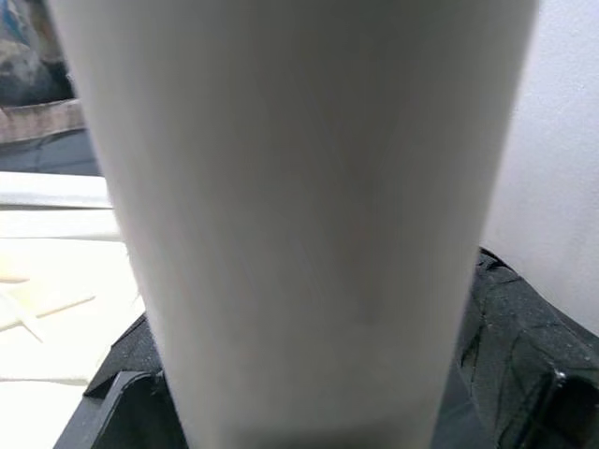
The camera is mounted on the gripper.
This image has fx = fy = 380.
(1) From where this photo was taken, how far away is the point at column 475, row 381?
Solution: 72 mm
(2) Let me know the depth of the point at column 492, row 406.
Solution: 68 mm
(3) Distance from the point at column 492, row 406 to the point at column 128, row 383?
Solution: 63 mm
(4) Camera-to-point at column 128, row 383 range?
Solution: 60 mm
(5) Checking: how far is the point at column 110, row 416 from my camera right now?
Solution: 57 mm
(6) Give me the depth of the point at column 502, row 388.
Solution: 66 mm
